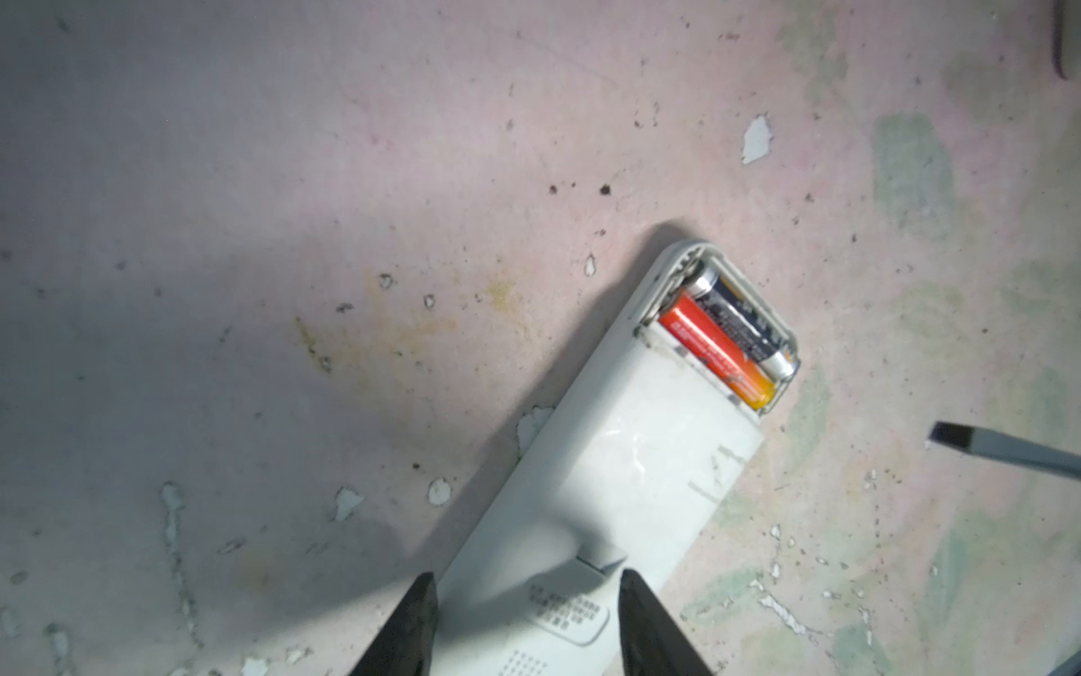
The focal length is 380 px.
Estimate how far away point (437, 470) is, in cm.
10.2
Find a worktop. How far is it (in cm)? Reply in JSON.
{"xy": [293, 234], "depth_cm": 8.4}
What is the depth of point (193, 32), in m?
0.074
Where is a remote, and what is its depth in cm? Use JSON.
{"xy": [614, 479], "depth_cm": 9.8}
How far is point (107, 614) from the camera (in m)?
0.088
